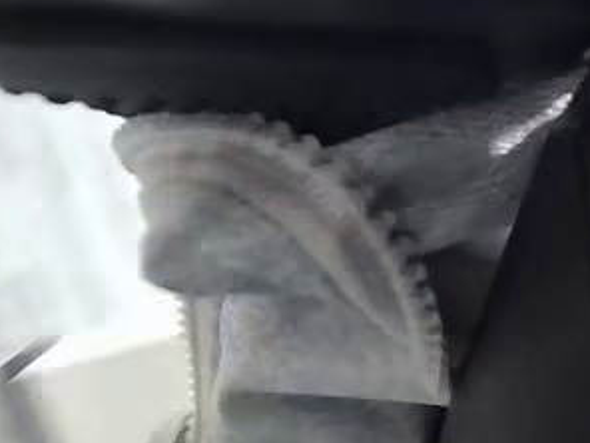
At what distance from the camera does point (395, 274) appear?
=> 7.1 centimeters
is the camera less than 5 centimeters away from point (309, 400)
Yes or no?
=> no
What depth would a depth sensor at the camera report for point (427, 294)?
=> 7.2 centimeters
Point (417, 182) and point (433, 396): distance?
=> 2.9 centimeters
